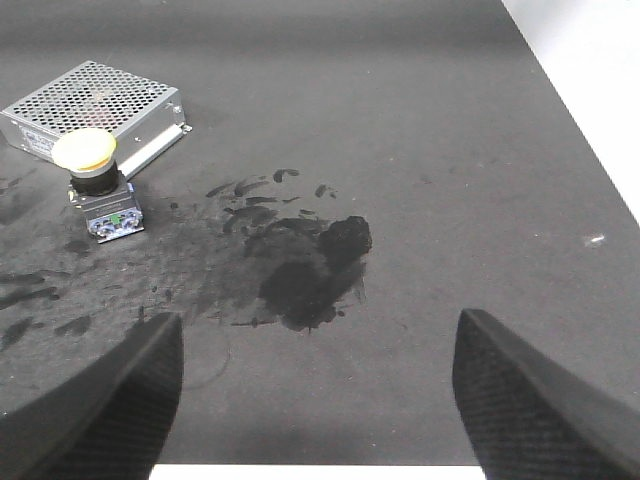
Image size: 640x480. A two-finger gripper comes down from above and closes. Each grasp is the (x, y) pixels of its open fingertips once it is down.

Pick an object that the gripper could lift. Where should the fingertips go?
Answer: [[68, 219], [121, 145]]

